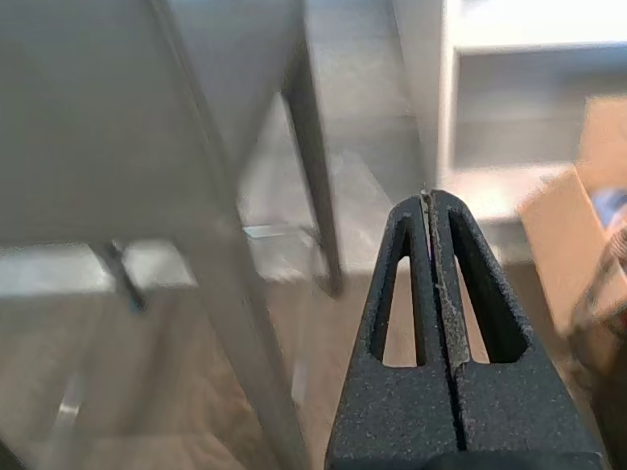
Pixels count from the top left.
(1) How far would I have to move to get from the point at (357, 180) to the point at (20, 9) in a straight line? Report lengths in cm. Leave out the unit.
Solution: 100.9
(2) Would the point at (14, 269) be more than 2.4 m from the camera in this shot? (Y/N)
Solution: N
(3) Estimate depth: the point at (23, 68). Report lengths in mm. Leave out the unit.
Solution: 287
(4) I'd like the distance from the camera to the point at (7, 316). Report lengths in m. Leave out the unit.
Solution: 1.088
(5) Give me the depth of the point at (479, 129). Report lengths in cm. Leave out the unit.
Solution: 114.9
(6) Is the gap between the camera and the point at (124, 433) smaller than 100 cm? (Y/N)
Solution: Y
